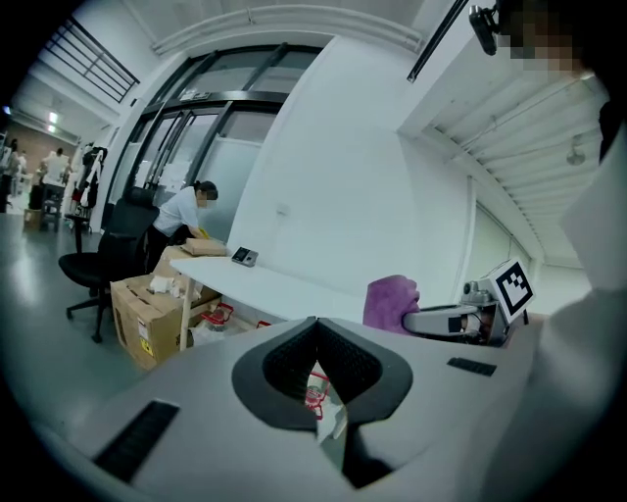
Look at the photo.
depth to point (448,200): 1209 millimeters
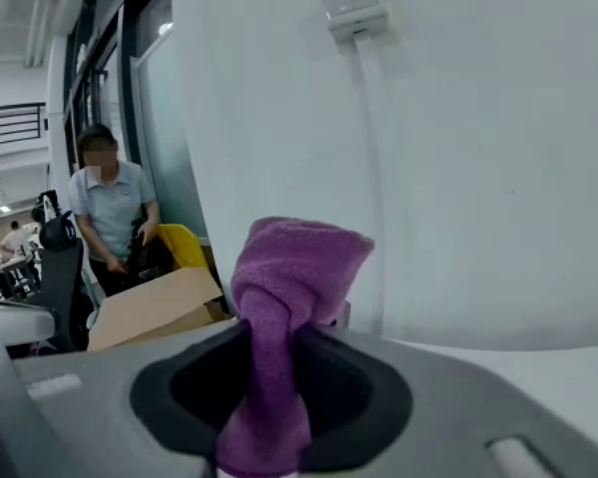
depth to point (423,279): 294 millimeters
